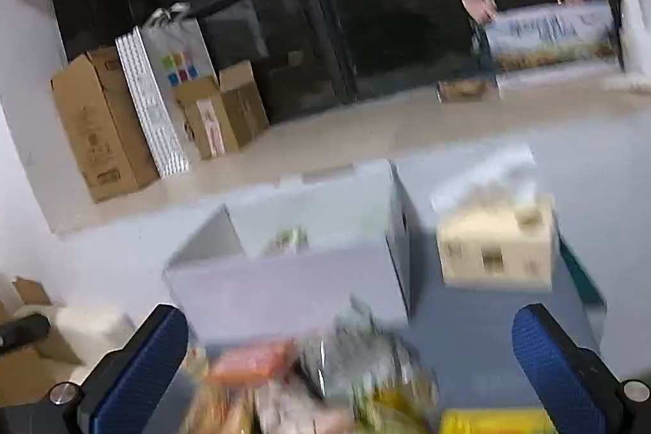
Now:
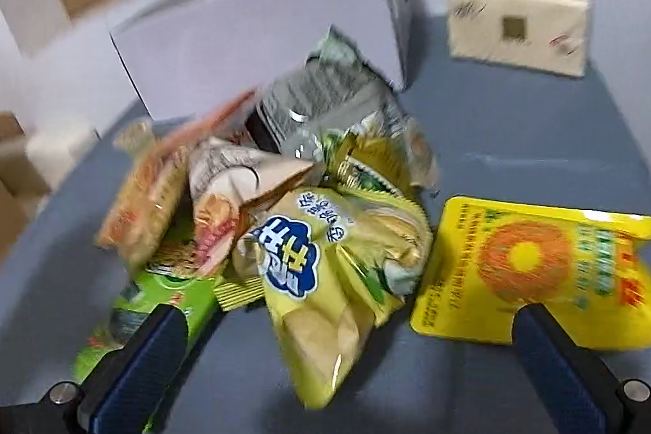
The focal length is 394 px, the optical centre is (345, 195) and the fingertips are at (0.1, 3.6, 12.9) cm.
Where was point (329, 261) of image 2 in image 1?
out of view
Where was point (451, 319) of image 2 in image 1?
out of view
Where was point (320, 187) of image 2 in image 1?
[356, 427]
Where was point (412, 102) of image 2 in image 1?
[416, 335]
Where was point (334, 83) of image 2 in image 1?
[357, 344]
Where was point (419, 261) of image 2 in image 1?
out of view
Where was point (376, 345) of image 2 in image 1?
out of view
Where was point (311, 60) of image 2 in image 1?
[339, 330]
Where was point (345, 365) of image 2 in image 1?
out of view
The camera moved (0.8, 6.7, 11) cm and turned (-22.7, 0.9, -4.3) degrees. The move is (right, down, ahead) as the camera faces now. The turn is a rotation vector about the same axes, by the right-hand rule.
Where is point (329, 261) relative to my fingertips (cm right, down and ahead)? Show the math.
In image 1: out of view, so can't triangulate
Depth by eye ≈ 15.3 cm
Right of the camera = (x - centre x) · depth / focal length = (329 - 345) · 15.3 / 394 = -0.6 cm
Down from the camera = (y - centre y) · depth / focal length = (261 - 195) · 15.3 / 394 = 2.6 cm
Offset = (right, down, depth) - fingertips = (-0.6, 2.6, 15.3) - (0.1, 3.6, 12.9) = (-0.7, -1.0, 2.4) cm
Between the fingers? no
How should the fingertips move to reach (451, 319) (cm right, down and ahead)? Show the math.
In image 1: out of view, so can't triangulate
Depth by eye ≈ 17.6 cm
Right of the camera ≈ 5.0 cm
Down from the camera ≈ 5.9 cm
Offset = (right, down, depth) - fingertips = (5.0, 5.9, 17.6) - (0.1, 3.6, 12.9) = (4.9, 2.3, 4.7) cm
Between the fingers? no
